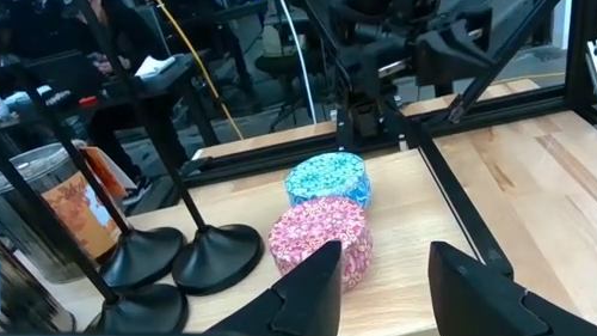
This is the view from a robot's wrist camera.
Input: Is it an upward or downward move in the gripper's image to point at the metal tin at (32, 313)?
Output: Judging by the wrist camera, the tool tip reaches alignment with the metal tin at (32, 313) by moving down.
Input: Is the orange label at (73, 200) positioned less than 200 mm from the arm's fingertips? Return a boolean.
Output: false
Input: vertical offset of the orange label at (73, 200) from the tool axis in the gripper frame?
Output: The gripper's vertical error to the orange label at (73, 200), expressed in its own frame, is 53 mm down.
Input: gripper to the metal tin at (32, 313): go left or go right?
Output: For alignment with the metal tin at (32, 313), the direction of travel is left.
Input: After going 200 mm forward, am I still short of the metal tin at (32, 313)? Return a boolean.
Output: false
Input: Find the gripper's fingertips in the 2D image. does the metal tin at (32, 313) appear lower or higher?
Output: The metal tin at (32, 313) is lower in the 2D image.
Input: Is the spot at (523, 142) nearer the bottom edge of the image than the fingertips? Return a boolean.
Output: False.
